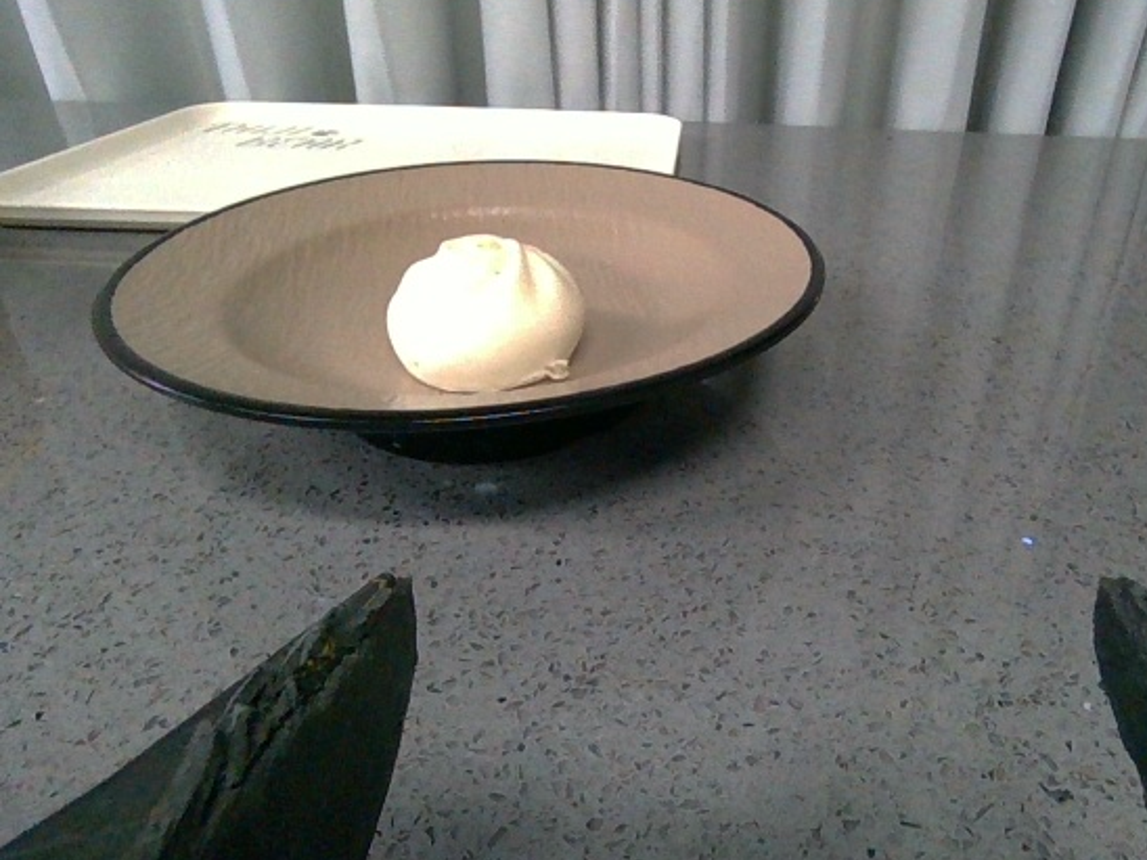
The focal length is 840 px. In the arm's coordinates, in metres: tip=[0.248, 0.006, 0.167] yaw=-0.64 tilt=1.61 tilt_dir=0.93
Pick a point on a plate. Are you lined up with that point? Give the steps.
Plate: at (248, 314)
Spot straight below the gripper: below the image
Error right in the image ~ -0.141 m
Error up in the image ~ 0.168 m
Image right, in the arm's axes = (cos(yaw), sin(yaw)) = (cos(-0.64), sin(-0.64)) = (0.802, -0.597)
Image up, in the arm's axes = (-sin(yaw), cos(yaw)) = (0.597, 0.802)
Move = error right * image right + error up * image up = -0.141 * (0.802, -0.597) + 0.168 * (0.597, 0.802) = (-0.013, 0.219) m
Goal = tip + move = (0.248, 0.006) + (-0.013, 0.219) = (0.235, 0.225) m
Length of the move = sqrt((-0.013)**2 + 0.219**2) = 0.219 m
Lined up (within 0.02 m)? 0.219 >= 0.02, so no
